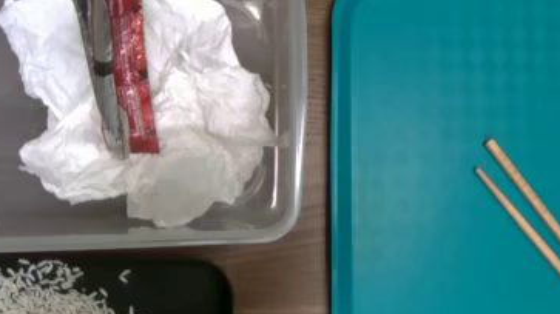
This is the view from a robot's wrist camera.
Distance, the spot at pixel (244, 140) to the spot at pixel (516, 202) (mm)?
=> 213 millimeters
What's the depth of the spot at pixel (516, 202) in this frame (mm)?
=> 369 millimeters
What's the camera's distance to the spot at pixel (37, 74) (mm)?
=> 354 millimeters
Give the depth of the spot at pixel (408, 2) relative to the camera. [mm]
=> 382 millimeters
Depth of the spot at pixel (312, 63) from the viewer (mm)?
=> 377 millimeters
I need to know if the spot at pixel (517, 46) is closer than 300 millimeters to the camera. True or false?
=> False
